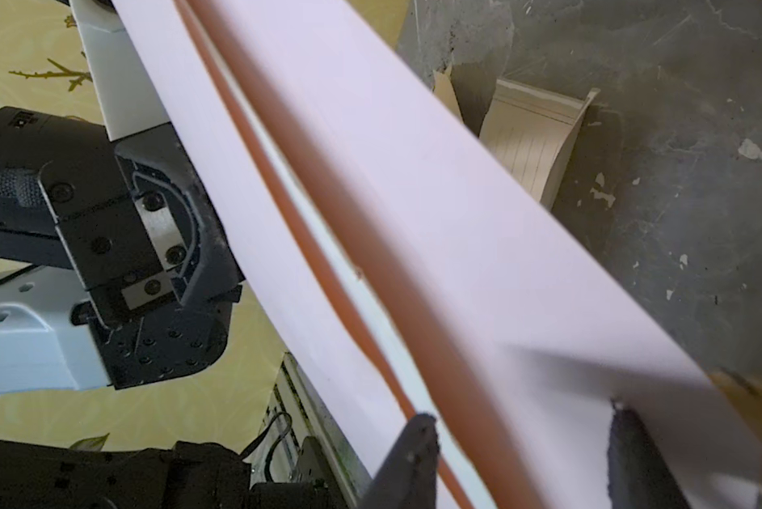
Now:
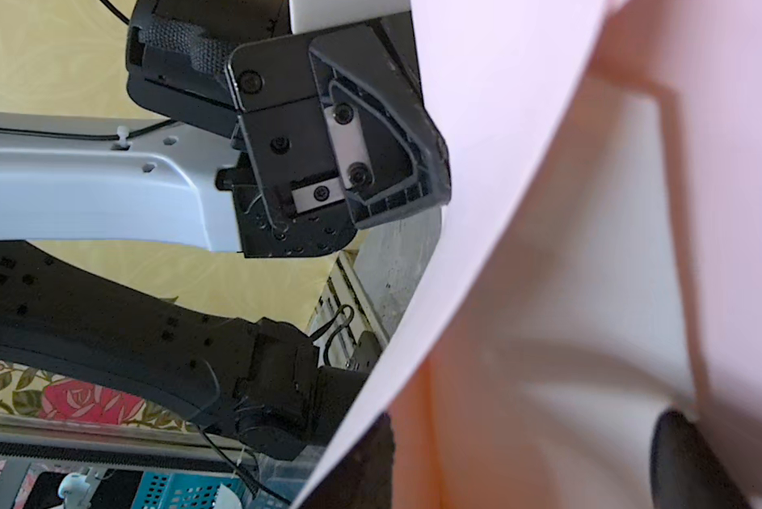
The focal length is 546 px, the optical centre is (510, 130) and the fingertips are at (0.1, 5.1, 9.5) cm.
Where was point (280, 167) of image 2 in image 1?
[103, 267]
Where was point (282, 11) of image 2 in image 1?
[105, 136]
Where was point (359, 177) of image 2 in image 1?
[177, 256]
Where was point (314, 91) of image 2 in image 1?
[124, 188]
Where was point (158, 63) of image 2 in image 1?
out of view
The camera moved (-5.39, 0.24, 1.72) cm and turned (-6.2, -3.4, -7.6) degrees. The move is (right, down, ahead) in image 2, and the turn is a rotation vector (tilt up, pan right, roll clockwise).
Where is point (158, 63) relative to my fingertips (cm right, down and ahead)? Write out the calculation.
Same point in image 1: out of view, so can't triangulate
Depth by eye ≈ 24.2 cm
Right of the camera ≈ -15.7 cm
Down from the camera ≈ -2.8 cm
Offset = (right, down, depth) − fingertips = (-15.7, -2.8, 24.2) − (0.1, 5.1, 9.5) = (-15.8, -7.9, 14.7) cm
Between the fingers? no
